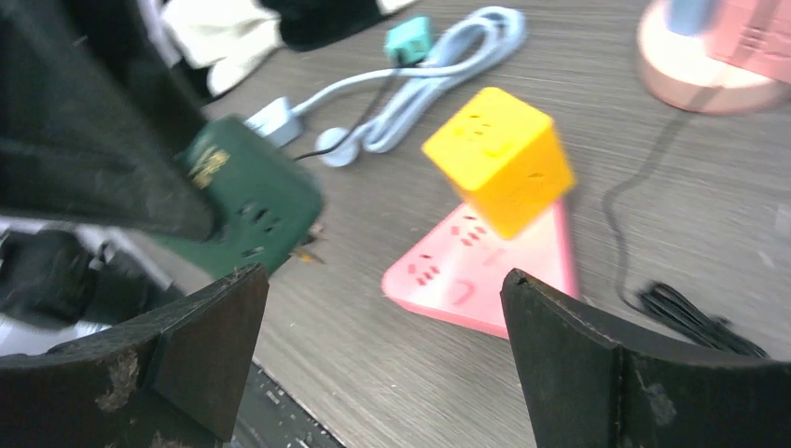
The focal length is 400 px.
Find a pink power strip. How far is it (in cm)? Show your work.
Position in the image: (443, 280)
Opposite edges: (385, 274), (573, 268)
Apparent size = √((573 − 385)² + (274 − 268)²) = 188 px
Actual size ≈ 12.8 cm
Distance = focal length × actual size ÷ apparent size = 400 × 12.8 ÷ 188 = 27.2 cm
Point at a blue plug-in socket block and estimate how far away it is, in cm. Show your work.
Position in the image: (410, 39)
Opposite edges: (386, 54), (431, 32)
Apparent size = √((431 − 386)² + (54 − 32)²) = 50 px
Actual size ≈ 4.7 cm
Distance = focal length × actual size ÷ apparent size = 400 × 4.7 ÷ 50 = 37.6 cm
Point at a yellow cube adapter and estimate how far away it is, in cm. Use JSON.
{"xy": [495, 149], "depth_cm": 22.0}
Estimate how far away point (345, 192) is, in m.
0.392
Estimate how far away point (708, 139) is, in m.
0.261
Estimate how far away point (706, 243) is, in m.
0.242
